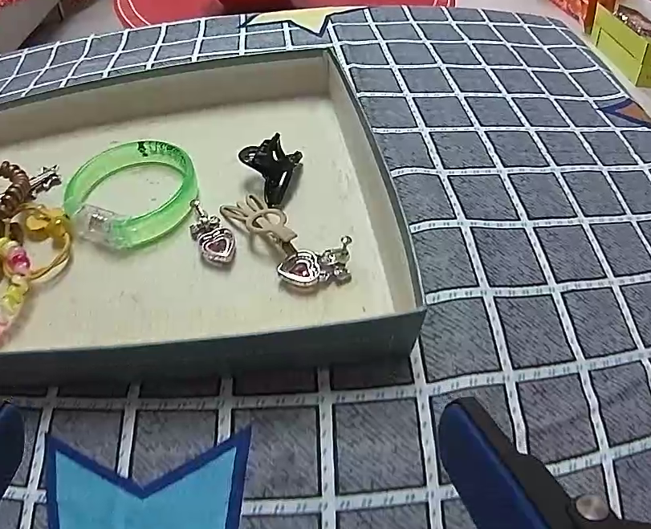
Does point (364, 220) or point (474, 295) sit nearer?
point (474, 295)

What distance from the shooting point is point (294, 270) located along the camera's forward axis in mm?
222

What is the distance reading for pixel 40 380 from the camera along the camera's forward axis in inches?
7.00

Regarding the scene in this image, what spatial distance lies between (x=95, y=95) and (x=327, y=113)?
6.21 inches

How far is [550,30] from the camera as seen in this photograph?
0.415 m

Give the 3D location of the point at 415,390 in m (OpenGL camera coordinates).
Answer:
(0.037, -0.050, -0.193)

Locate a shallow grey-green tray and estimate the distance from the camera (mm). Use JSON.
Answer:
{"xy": [123, 366], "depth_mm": 174}

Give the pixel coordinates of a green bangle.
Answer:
(132, 197)

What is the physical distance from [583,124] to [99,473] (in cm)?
36.1

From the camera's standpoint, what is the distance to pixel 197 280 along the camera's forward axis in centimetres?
22.2

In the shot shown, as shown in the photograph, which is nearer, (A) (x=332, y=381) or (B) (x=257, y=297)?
(A) (x=332, y=381)

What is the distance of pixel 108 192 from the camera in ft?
0.855

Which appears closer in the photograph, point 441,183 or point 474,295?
point 474,295

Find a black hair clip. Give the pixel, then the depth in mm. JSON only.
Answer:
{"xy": [271, 169], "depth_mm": 251}

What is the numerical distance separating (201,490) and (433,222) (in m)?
0.166

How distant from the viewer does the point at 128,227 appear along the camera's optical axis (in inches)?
8.83

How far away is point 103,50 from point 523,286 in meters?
0.410

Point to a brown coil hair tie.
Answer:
(0, 191)

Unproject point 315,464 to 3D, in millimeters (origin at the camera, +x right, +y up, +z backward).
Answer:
(-2, -73, -172)

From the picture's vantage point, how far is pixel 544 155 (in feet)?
0.949

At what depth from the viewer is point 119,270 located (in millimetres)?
225
